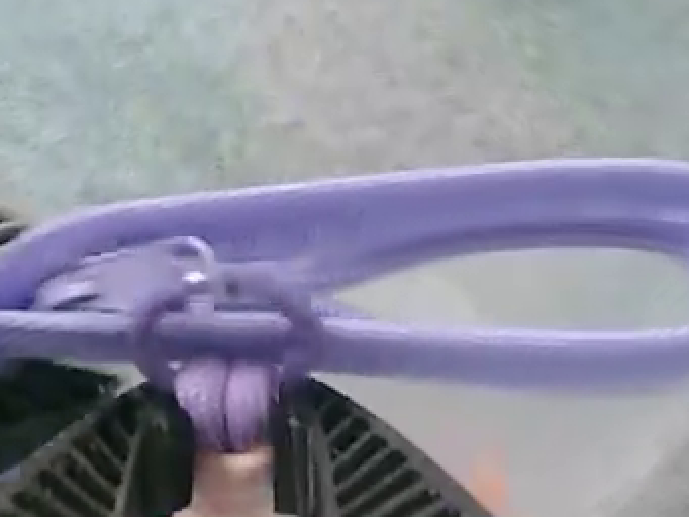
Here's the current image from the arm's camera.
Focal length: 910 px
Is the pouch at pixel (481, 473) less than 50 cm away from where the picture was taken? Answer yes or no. yes
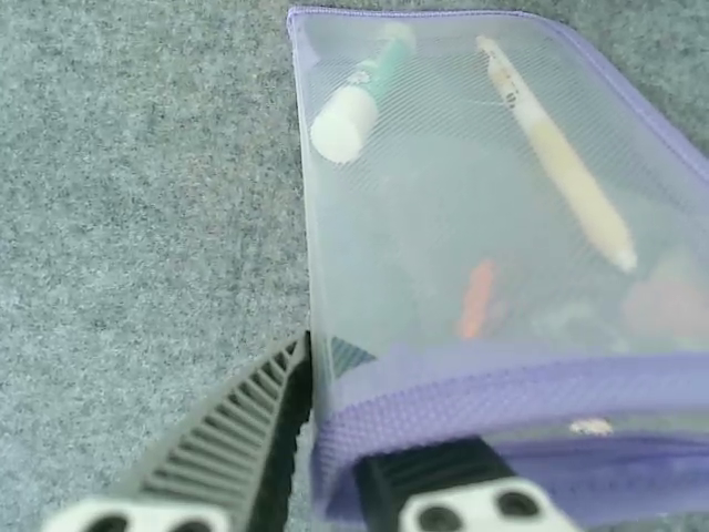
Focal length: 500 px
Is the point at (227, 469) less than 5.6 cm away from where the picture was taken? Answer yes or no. no
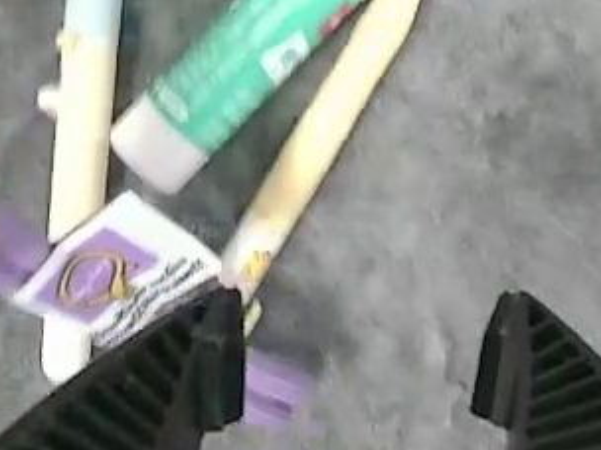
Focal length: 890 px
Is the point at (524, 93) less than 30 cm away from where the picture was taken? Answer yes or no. yes
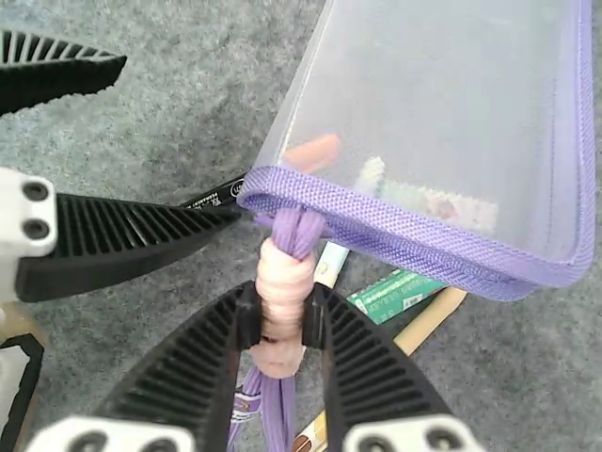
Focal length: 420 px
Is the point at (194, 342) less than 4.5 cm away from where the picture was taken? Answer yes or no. no
